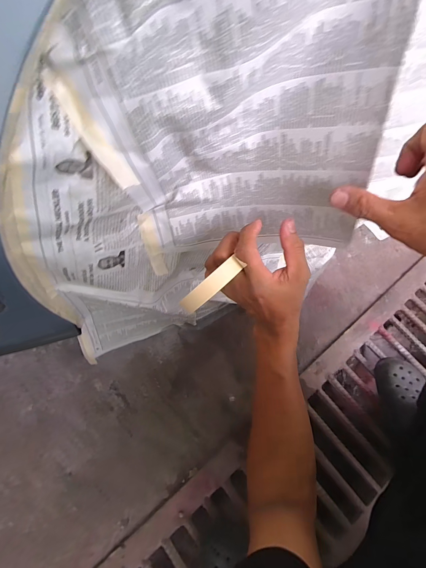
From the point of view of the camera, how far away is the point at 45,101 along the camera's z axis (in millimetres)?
200

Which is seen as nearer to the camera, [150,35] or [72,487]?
[150,35]

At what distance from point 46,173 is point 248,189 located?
0.697 ft

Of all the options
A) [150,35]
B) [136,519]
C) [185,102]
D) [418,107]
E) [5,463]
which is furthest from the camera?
[5,463]

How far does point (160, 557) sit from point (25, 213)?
2.587ft

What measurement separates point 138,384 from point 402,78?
0.695 m

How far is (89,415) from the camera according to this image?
2.089 ft

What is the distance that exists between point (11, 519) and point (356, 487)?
743mm

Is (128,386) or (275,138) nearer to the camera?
(275,138)

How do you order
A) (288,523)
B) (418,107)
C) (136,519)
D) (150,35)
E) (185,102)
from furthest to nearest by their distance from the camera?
(136,519)
(418,107)
(288,523)
(185,102)
(150,35)

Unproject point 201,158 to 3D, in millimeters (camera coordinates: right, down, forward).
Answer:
(-13, -134, 294)

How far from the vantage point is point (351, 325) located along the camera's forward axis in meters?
0.718

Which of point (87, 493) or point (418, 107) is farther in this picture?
point (87, 493)

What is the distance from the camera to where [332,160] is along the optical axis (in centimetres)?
28.3

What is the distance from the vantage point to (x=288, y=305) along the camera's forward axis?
32.6 cm

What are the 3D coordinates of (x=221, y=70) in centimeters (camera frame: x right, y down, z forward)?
(0.7, -16.3, 21.1)

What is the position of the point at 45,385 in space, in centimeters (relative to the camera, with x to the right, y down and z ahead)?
(-41.6, 25.2, 68.1)

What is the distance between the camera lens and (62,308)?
1.468ft

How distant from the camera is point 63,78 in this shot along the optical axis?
0.195 meters

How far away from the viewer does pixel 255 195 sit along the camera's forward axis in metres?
0.339

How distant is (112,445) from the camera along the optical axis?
61.7 cm

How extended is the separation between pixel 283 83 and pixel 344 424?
0.683 metres
